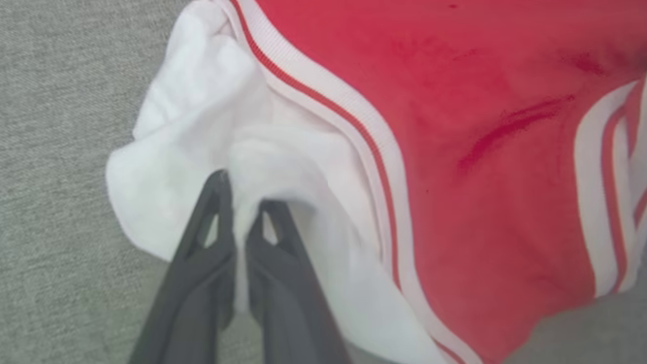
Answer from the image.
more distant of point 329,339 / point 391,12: point 391,12
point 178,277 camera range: 2.8 inches
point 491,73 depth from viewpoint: 7.4 inches
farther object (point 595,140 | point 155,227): point 595,140
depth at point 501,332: 6.8 inches
